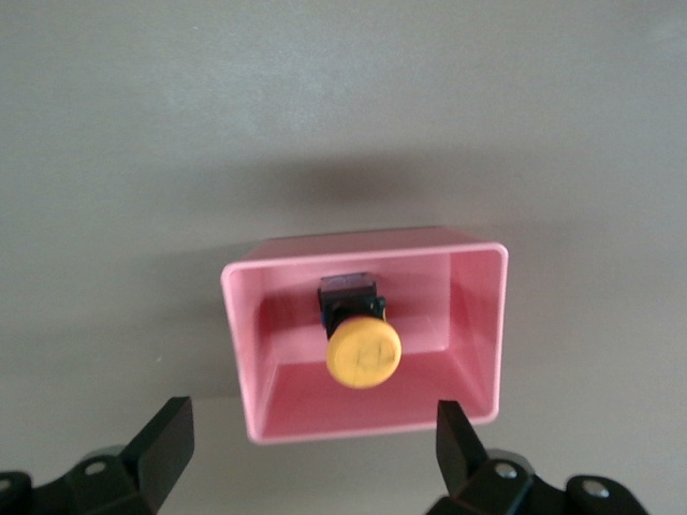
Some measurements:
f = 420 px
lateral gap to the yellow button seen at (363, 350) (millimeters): right: 20
